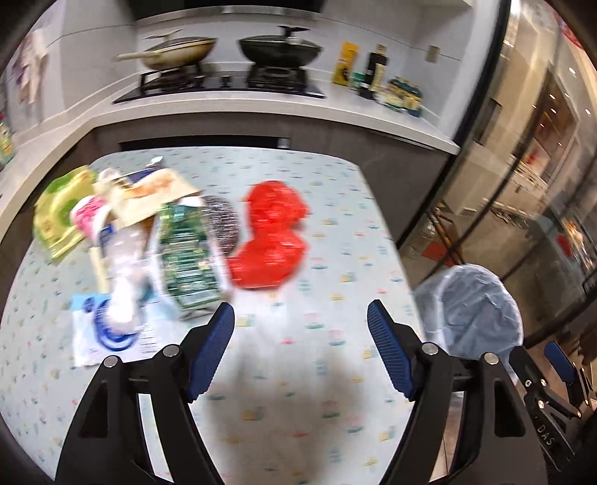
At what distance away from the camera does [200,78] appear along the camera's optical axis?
569mm

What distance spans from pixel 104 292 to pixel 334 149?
719 mm

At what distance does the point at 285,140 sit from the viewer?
667 mm

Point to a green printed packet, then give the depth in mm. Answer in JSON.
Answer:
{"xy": [187, 257], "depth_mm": 219}

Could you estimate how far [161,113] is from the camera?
0.506 m

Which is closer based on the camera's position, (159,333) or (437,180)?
(159,333)

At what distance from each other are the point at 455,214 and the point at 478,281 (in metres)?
1.929

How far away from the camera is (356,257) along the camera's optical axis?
310 mm

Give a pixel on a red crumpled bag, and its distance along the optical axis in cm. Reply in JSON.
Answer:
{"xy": [272, 235], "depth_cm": 24.2}

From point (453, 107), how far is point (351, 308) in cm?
91.7

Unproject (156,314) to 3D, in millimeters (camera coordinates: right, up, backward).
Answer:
(-153, -77, -203)

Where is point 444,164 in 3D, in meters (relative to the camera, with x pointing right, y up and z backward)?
(0.595, 0.320, -0.769)

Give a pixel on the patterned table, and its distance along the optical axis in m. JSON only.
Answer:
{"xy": [328, 231], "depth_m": 0.335}

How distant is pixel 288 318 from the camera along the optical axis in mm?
240

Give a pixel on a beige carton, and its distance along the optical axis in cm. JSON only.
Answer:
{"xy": [149, 198], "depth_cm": 20.9}

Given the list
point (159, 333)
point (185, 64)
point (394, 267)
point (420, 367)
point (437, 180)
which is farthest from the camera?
point (437, 180)

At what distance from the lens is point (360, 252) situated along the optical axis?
31.9 centimetres

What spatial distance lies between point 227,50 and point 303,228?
3.563 feet

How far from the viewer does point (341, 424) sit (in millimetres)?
168

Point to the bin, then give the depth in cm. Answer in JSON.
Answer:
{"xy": [474, 310], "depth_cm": 36.1}

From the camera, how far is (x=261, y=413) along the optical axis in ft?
0.551

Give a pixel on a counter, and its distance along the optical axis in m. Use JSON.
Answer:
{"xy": [261, 108], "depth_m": 0.562}

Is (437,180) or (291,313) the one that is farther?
(437,180)
